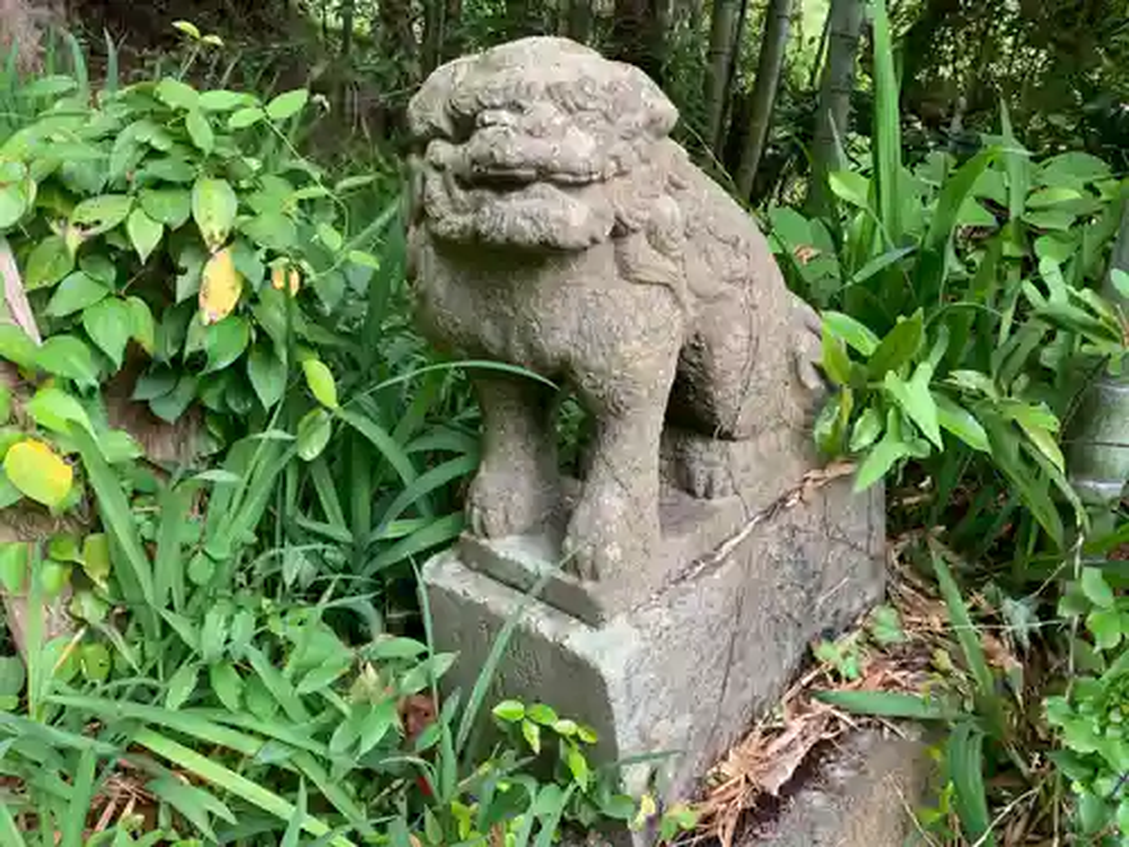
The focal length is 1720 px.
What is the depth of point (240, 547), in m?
2.07
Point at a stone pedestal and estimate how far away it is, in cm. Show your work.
Position in the image: (664, 620)
Endpoints: (452, 669), (881, 579)
Apparent size = √((881 − 452)² + (669 − 579)²) = 438 px
True size ≈ 51.1 cm
Distance = focal length × true size ÷ apparent size = 1720 × 51.1 ÷ 438 = 200.7 cm
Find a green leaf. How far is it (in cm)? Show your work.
Position in the image: (888, 705)
Endpoints: (816, 696), (956, 712)
Apparent size = √((956 − 816)² + (712 − 696)²) = 141 px
True size ≈ 17.4 cm
Distance = focal length × true size ÷ apparent size = 1720 × 17.4 ÷ 141 = 212.3 cm
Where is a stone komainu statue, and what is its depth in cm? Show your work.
Position in the image: (594, 292)
Endpoints: (495, 48), (653, 549)
Apparent size = √((653 − 495)² + (549 − 48)²) = 525 px
True size ≈ 54.9 cm
Distance = focal length × true size ÷ apparent size = 1720 × 54.9 ÷ 525 = 179.9 cm
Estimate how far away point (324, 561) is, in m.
2.16
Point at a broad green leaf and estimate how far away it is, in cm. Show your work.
Position in the image: (917, 400)
Endpoints: (893, 371), (940, 446)
Apparent size = √((940 − 893)² + (446 − 371)²) = 89 px
True size ≈ 10.2 cm
Distance = focal length × true size ÷ apparent size = 1720 × 10.2 ÷ 89 = 197.1 cm
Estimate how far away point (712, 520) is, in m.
2.03
